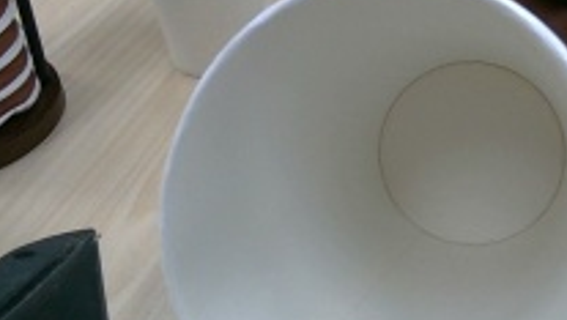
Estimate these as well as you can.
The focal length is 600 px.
Query: When you look at this picture and think about how far things are from the camera, which would you say is nearer, pixel (x=206, y=6) or pixel (x=173, y=258)? Tell me briefly.
Result: pixel (x=173, y=258)
Query: Depth to pixel (x=39, y=67), please. Tell me briefly.
Result: 33.1 cm or so.
Query: Which one's nearer, pixel (x=152, y=247) or pixel (x=299, y=97)? Tell me briefly.
Result: Pixel (x=299, y=97), I think.
Query: What's the camera's distance to pixel (x=220, y=266)? Tell me briefly.
Result: Close to 12.9 cm.
Query: Depth of pixel (x=253, y=45) from the viewer? Tell me briefly.
Result: 11.9 cm.
